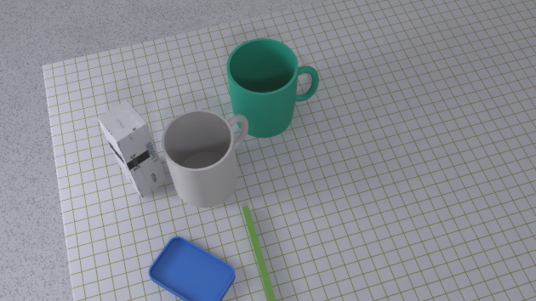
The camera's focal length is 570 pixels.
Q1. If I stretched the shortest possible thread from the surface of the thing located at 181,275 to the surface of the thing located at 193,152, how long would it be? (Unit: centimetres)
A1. approx. 4.9 centimeters

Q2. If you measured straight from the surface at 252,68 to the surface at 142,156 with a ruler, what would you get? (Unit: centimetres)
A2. approx. 21.5 centimeters

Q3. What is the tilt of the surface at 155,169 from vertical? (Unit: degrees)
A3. approx. 0 deg

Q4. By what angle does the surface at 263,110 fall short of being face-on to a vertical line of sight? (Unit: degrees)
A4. approx. 89 deg

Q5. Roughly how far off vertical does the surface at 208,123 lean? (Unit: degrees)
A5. approx. 0 deg

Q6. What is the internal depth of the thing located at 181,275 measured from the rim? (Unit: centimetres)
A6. approx. 0.9 centimeters

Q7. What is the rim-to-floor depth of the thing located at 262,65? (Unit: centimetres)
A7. approx. 10.8 centimeters

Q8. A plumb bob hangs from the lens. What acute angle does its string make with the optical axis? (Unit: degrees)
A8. approx. 30 deg

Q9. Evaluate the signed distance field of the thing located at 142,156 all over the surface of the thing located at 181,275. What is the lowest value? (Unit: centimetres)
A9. approx. 7.8 centimeters

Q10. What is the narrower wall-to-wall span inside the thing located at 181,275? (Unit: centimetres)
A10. approx. 6.1 centimeters

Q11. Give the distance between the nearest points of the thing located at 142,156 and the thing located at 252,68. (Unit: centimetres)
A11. approx. 12.7 centimeters

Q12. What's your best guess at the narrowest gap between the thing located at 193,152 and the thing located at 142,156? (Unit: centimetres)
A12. approx. 0.9 centimeters

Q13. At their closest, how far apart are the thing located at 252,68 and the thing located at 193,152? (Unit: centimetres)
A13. approx. 1.1 centimeters

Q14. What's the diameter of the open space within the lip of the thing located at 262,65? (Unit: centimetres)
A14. approx. 8.7 centimeters

